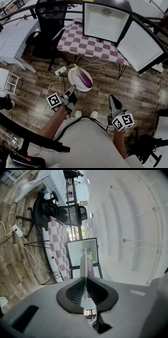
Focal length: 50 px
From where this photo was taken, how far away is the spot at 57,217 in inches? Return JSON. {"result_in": 31}
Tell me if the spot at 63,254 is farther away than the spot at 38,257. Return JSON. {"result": false}
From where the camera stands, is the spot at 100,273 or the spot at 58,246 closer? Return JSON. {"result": "spot at 58,246"}
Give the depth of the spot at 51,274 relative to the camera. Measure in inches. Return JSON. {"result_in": 50}
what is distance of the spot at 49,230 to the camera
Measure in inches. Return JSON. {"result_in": 19}
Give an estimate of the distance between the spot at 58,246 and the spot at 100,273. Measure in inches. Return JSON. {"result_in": 28}
